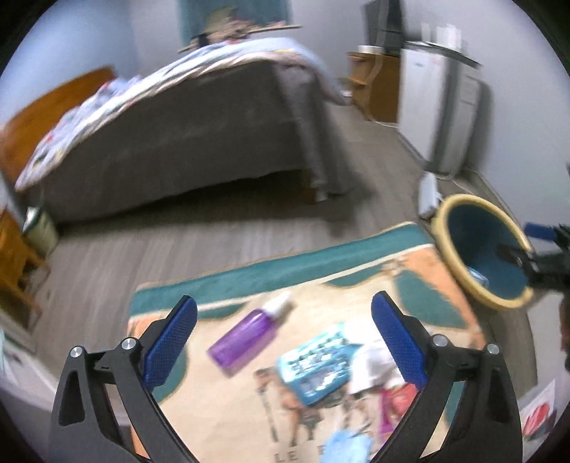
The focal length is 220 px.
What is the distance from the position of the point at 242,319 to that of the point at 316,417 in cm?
14.9

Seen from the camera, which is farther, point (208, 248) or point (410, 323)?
point (208, 248)

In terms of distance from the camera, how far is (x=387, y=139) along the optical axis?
1072mm

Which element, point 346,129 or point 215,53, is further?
point 346,129

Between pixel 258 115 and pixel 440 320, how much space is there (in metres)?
0.60

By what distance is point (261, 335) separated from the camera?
0.24 m

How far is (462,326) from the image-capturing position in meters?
0.21

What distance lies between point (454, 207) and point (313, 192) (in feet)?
1.53

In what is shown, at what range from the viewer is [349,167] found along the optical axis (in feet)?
2.91

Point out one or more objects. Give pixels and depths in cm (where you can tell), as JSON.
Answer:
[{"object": "blue mask", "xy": [347, 445]}, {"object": "bed", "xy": [171, 142], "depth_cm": 57.2}, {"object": "white appliance", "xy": [441, 107], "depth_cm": 60.2}, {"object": "power strip", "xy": [427, 192], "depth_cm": 67.5}, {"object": "rug", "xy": [320, 274], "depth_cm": 29.5}, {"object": "bin", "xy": [459, 203], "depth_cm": 33.4}]

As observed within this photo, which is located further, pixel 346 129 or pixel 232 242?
pixel 346 129

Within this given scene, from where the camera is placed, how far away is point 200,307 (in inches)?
10.99

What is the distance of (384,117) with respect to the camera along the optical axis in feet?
4.04

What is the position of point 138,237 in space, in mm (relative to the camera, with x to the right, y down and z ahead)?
(-590, 6, 740)

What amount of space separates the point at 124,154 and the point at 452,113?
1.29 meters

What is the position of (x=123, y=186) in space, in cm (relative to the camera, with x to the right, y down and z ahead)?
(-64.1, -19.3, 68.1)

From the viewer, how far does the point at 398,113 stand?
118.6 centimetres

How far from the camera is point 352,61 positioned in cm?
122.3
